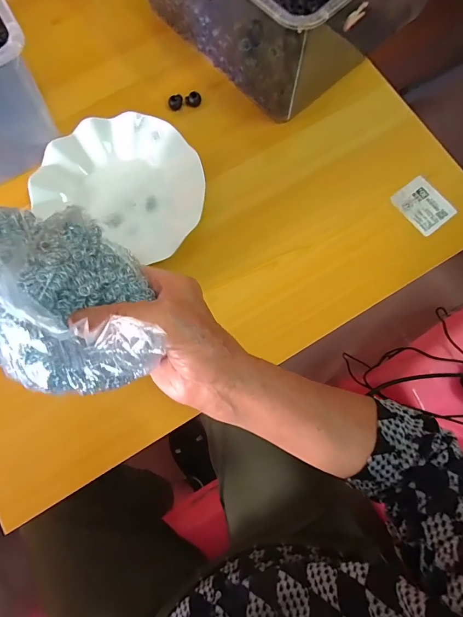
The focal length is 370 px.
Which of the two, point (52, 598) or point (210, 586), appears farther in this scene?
point (52, 598)

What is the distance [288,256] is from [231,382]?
20.2cm

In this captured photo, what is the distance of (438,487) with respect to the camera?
25.2cm

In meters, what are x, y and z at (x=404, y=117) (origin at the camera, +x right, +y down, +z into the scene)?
(0.201, -0.222, 0.427)

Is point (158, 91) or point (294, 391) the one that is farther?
point (158, 91)

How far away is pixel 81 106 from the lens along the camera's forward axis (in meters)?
0.472

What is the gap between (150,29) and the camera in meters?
0.478

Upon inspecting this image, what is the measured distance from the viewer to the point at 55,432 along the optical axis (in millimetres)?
360

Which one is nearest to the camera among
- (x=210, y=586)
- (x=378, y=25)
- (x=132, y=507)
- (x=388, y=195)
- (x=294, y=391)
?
(x=294, y=391)

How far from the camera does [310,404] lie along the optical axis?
262mm

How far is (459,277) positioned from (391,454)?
0.753 m

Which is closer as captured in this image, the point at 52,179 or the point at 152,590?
the point at 52,179

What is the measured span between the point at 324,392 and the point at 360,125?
1.066ft

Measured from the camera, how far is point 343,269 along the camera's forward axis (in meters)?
0.391

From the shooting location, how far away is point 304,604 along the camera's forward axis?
0.802 ft

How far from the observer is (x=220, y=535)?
49.4 cm

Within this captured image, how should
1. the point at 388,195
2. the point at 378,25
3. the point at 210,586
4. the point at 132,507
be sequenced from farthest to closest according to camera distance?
the point at 132,507 > the point at 378,25 > the point at 388,195 > the point at 210,586

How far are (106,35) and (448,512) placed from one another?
62.3 cm

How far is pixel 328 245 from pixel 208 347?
0.223m

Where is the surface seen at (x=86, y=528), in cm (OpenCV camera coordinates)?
(-18.3, 27.8, 46.5)

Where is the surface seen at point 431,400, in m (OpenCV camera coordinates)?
(0.294, 0.135, 0.539)

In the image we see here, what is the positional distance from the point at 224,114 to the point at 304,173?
12.3 centimetres

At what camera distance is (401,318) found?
0.874m
